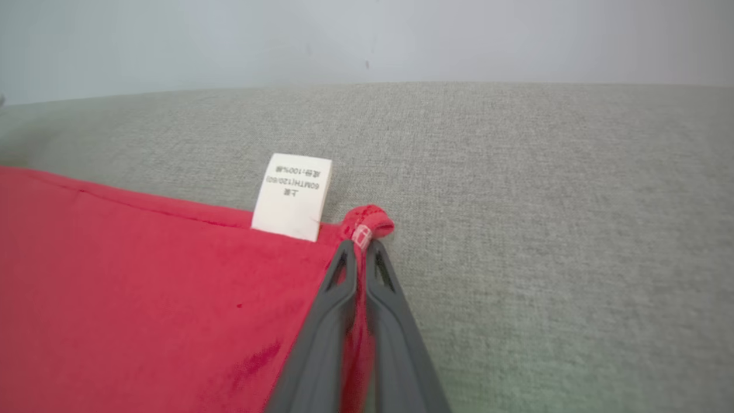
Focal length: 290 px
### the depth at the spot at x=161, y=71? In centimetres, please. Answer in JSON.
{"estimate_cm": 53.9}

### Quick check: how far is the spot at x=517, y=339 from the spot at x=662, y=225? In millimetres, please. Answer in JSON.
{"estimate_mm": 76}

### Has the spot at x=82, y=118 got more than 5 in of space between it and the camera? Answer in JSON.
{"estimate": true}

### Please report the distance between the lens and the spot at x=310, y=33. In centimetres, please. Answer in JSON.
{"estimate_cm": 43.7}

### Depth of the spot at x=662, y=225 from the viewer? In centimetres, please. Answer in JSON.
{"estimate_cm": 10.1}

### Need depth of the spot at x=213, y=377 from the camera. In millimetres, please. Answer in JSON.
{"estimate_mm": 77}

